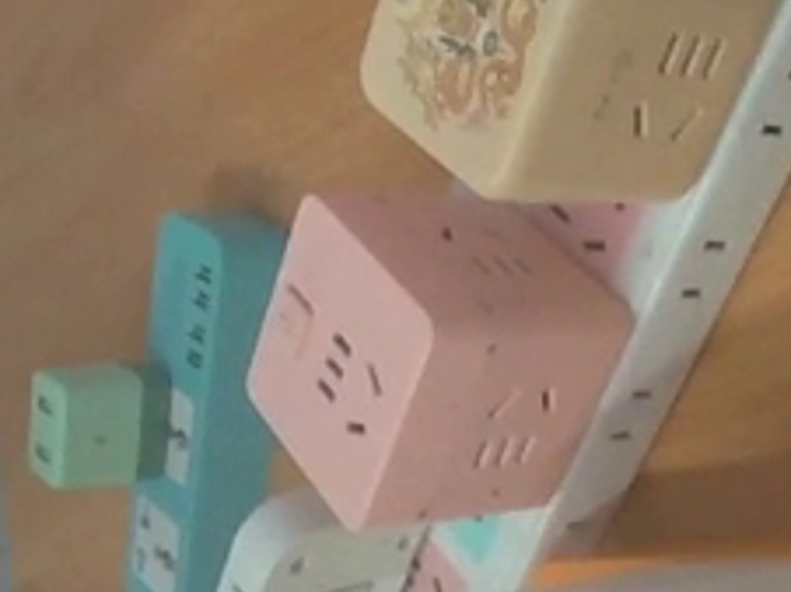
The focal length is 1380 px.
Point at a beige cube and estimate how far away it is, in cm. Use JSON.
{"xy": [572, 22], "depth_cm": 24.8}
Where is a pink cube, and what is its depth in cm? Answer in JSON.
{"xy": [439, 348], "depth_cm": 28.6}
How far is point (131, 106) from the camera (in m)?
0.58
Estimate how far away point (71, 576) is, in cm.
67.1
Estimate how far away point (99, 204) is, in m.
0.61
